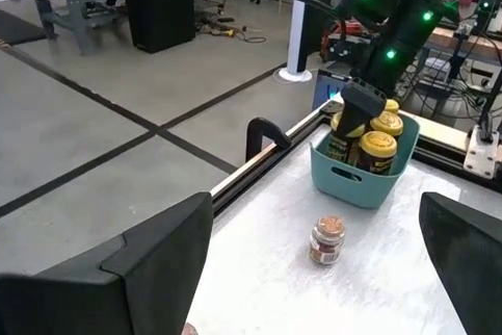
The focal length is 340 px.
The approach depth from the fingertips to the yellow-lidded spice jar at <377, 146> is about 35 centimeters.
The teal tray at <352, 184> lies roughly 40 centimeters from the fingertips.
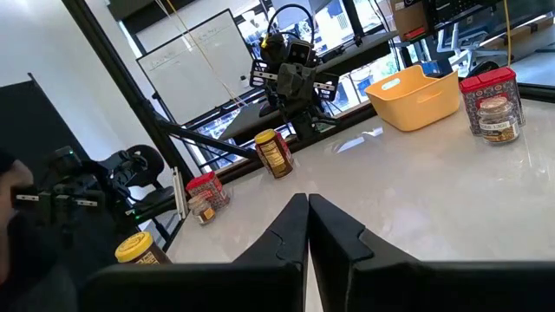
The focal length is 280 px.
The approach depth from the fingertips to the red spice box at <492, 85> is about 31 centimeters.
